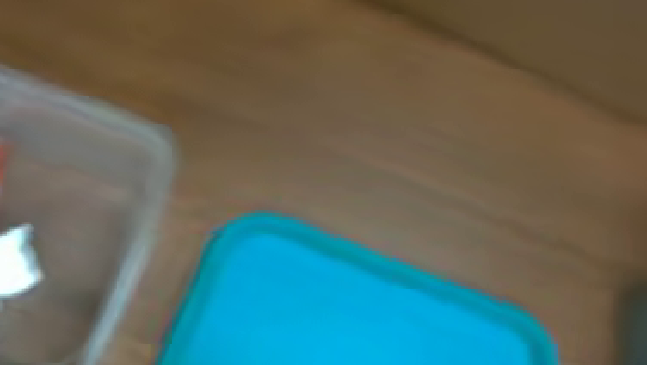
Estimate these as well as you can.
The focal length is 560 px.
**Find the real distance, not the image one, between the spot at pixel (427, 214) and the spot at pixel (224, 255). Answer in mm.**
I get 181 millimeters.

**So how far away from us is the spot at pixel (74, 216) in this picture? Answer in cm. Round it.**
Maybe 42 centimeters.

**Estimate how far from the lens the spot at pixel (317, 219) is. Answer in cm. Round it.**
Depth: 47 centimeters.

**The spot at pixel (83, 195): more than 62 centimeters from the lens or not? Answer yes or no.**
No

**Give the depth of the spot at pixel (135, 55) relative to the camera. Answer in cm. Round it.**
The depth is 48 centimeters.

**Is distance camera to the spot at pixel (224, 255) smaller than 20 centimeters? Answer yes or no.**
No

